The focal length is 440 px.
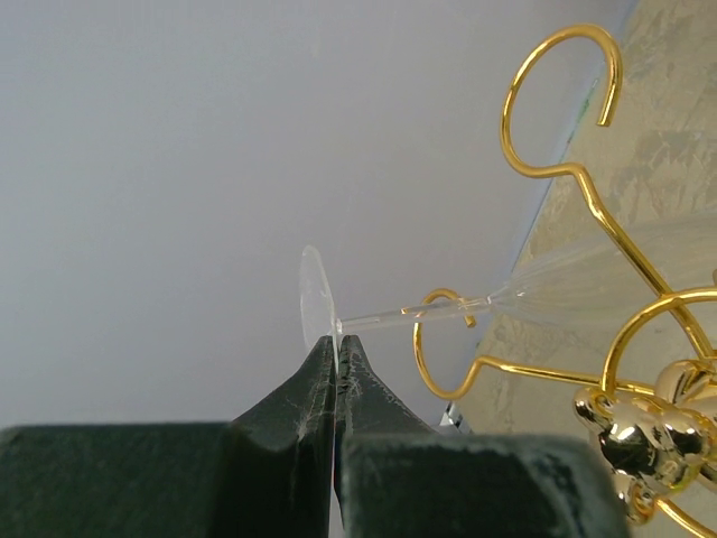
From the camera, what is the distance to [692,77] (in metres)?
0.381

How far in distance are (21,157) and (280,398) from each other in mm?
376

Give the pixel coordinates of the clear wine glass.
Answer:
[402, 313]

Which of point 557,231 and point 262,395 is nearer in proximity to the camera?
point 557,231

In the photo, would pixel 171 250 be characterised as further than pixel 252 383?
No

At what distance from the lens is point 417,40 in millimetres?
398

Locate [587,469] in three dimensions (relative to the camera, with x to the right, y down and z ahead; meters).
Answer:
(0.016, 0.014, 0.032)

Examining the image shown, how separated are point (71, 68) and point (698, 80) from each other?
51.7cm

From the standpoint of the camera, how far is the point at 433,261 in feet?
1.761

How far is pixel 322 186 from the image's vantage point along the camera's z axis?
0.440m

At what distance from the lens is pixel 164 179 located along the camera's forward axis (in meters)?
0.385

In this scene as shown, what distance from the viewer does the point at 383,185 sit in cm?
46.2

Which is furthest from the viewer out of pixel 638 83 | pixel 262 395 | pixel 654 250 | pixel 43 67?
pixel 262 395

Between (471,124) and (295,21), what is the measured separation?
0.675 feet

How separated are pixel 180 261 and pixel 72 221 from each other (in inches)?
3.79

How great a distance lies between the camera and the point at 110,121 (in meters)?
0.350

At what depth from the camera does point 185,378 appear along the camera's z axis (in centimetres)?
49.2

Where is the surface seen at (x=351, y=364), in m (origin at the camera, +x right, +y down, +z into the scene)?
(-0.003, 0.024, 0.114)
